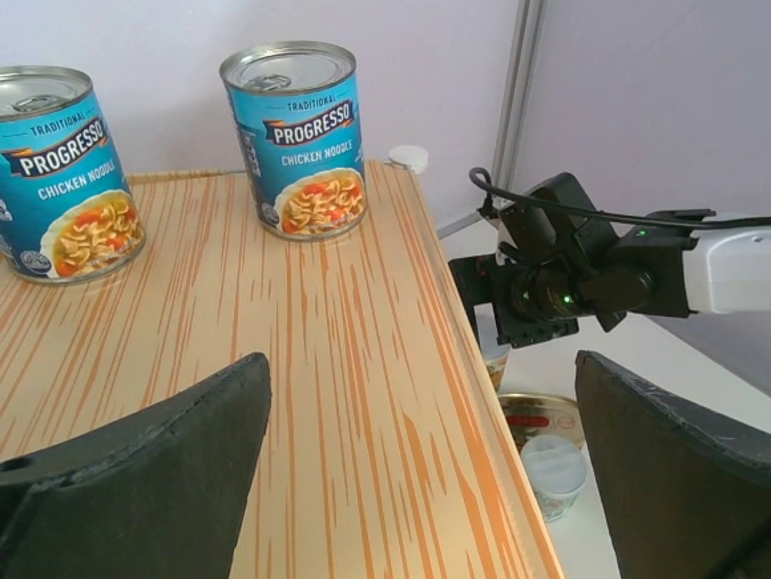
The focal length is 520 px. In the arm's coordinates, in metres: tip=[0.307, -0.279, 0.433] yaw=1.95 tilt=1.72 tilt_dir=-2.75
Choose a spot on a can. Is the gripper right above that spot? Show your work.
Can: at (290, 88)
Where the gripper would land: (408, 530)
Offset right in the picture: about -0.080 m
Offset up in the picture: about 0.216 m
Picture right, in the arm's axes = (cos(yaw), sin(yaw)) = (cos(1.95), sin(1.95)) = (-0.370, 0.929)
Picture up, in the arm's axes = (-sin(yaw), cos(yaw)) = (-0.929, -0.370)
Move = offset right * picture right + offset up * picture up = -0.080 * (-0.370, 0.929) + 0.216 * (-0.929, -0.370) = (-0.171, -0.154) m
New position = tip + move = (0.307, -0.279) + (-0.171, -0.154) = (0.136, -0.433) m
Length of the move = sqrt((-0.171)^2 + (-0.154)^2) = 0.230 m
Lined up (within 0.02 m)? 0.230 >= 0.02, so no
